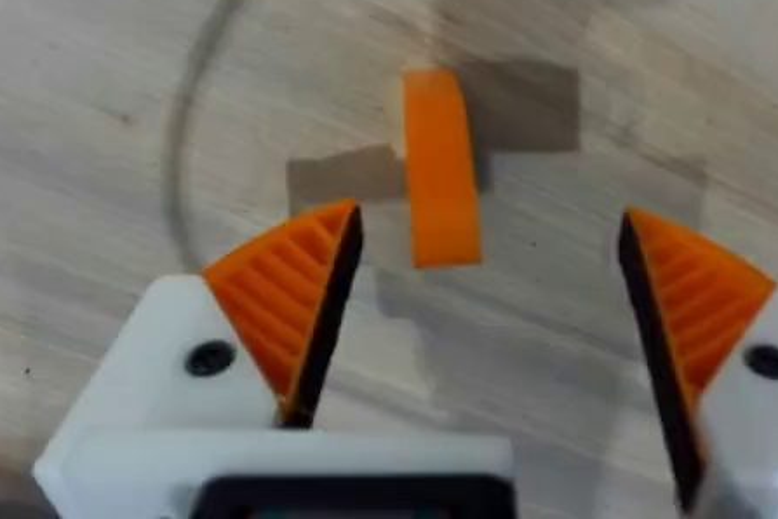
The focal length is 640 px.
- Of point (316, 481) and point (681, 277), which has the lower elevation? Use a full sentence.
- The one that's lower is point (681, 277).
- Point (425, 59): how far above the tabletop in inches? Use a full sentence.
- Point (425, 59) is 0.0 inches above the tabletop.
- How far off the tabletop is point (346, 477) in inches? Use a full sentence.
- Relative to the tabletop, the height of point (346, 477) is 6.9 inches.
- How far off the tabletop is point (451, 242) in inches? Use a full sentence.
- Relative to the tabletop, the height of point (451, 242) is 3.4 inches.
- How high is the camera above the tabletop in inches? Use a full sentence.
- The lens's height over the tabletop is 9.6 inches.
